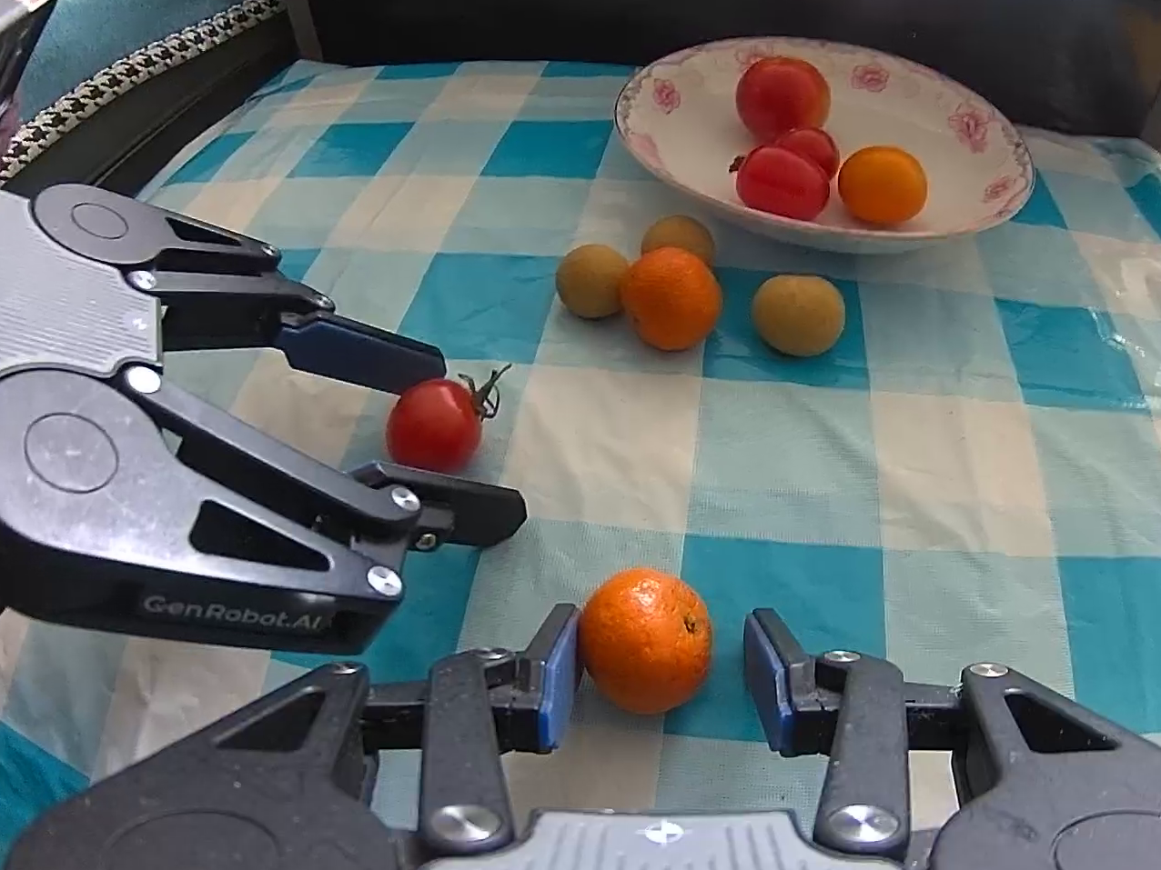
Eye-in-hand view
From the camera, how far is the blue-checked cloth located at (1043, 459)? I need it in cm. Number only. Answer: 19.6
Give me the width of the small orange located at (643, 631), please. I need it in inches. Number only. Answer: 1.1
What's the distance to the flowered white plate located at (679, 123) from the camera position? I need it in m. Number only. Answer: 0.286
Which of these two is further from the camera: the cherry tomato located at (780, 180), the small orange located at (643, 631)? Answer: cherry tomato
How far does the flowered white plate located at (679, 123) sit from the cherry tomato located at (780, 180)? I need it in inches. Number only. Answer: 3.3
